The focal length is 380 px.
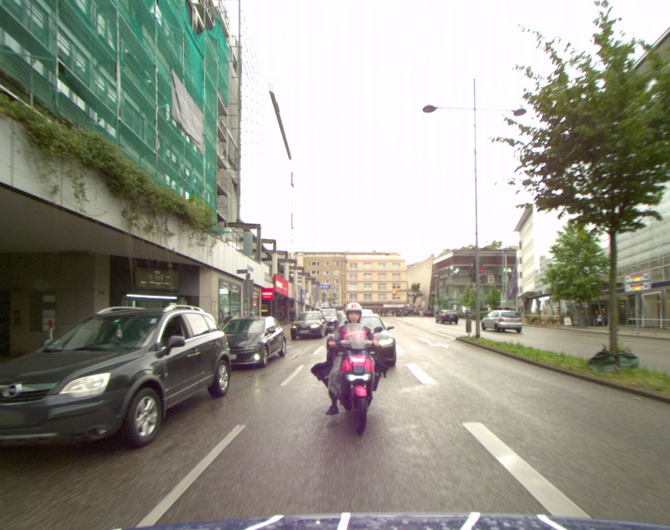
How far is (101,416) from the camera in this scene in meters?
3.90

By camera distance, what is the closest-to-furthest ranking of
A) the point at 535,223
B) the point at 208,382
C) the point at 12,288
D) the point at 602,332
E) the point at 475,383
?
the point at 208,382
the point at 475,383
the point at 12,288
the point at 602,332
the point at 535,223

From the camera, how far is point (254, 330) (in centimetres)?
1343

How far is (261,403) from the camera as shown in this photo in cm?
698

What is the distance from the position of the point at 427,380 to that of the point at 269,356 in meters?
4.96

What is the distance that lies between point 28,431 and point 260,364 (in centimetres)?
678

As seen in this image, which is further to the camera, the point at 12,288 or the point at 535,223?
the point at 535,223

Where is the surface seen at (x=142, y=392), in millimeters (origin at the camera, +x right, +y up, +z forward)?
(-2315, -1548, 4494)

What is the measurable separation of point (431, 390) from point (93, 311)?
14765mm

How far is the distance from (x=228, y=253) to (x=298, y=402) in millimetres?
16163

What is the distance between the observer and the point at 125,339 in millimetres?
6167

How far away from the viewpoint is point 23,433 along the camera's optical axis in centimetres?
352

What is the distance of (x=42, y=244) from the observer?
14.6m

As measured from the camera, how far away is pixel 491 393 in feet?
23.2

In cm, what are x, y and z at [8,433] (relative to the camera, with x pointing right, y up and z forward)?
(-310, -161, 352)

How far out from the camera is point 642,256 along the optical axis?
1399 inches

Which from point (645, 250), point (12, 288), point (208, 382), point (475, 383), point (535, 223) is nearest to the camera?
point (208, 382)

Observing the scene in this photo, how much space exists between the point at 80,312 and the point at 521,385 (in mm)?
16749

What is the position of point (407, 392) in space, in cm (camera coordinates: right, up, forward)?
(145, -257, 735)

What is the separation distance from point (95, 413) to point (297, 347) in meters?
13.6

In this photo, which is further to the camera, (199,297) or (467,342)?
(199,297)

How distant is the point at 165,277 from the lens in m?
18.3

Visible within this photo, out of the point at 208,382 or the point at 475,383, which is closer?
the point at 208,382
